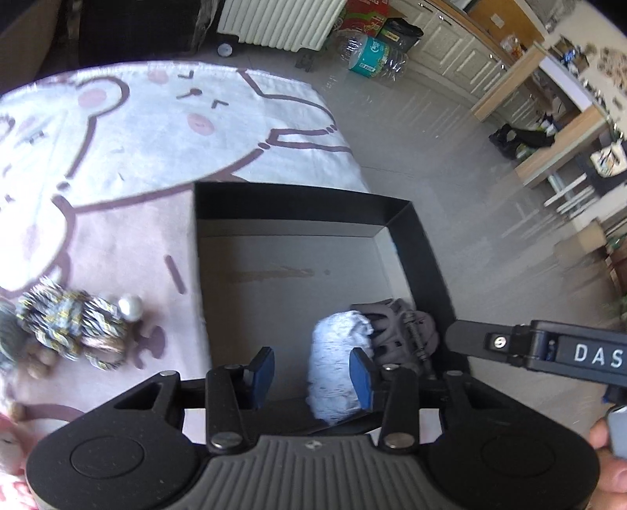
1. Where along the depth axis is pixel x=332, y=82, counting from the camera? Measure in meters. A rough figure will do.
0.80 meters
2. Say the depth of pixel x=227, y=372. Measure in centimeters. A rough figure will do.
10 centimeters
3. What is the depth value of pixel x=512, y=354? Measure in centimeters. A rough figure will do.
10 centimeters
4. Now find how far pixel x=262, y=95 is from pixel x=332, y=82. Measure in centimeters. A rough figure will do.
61 centimeters
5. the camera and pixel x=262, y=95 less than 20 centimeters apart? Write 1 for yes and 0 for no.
0
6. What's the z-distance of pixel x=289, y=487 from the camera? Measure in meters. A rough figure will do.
0.05 meters
